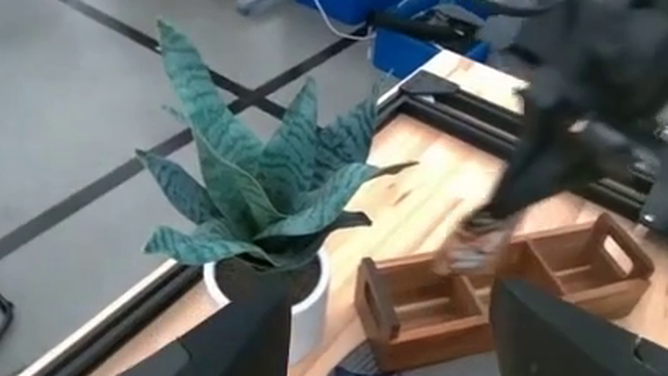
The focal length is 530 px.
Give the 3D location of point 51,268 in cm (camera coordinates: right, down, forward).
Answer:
(-77.9, 22.4, 146.0)

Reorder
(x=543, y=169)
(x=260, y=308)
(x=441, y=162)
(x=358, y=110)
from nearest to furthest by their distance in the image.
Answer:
(x=260, y=308)
(x=543, y=169)
(x=358, y=110)
(x=441, y=162)

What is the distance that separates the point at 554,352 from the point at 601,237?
45.9 centimetres

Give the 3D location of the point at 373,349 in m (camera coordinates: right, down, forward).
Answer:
(0.032, 0.132, 0.429)

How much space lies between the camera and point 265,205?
1.022ft

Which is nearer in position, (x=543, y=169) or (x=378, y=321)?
(x=543, y=169)

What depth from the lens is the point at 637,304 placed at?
0.48 meters

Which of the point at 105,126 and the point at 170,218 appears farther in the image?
the point at 105,126

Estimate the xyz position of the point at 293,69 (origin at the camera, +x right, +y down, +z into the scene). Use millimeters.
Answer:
(-175, -507, 2304)

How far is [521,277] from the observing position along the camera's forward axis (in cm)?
48.3

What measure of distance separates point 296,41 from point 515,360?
8.250 feet

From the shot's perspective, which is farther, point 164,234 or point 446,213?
point 446,213

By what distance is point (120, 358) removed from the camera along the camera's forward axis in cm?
41.7

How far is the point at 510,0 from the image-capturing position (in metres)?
2.04

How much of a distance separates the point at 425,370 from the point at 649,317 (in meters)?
0.22

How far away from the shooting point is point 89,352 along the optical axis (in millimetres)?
407

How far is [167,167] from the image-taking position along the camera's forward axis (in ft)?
1.06

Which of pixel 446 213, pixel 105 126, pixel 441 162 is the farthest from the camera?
pixel 105 126

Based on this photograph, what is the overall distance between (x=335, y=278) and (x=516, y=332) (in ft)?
1.32

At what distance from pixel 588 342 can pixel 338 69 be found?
2.32 m

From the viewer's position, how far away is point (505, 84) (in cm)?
73.9

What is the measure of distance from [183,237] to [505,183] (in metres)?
0.19

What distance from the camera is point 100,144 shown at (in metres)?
1.86
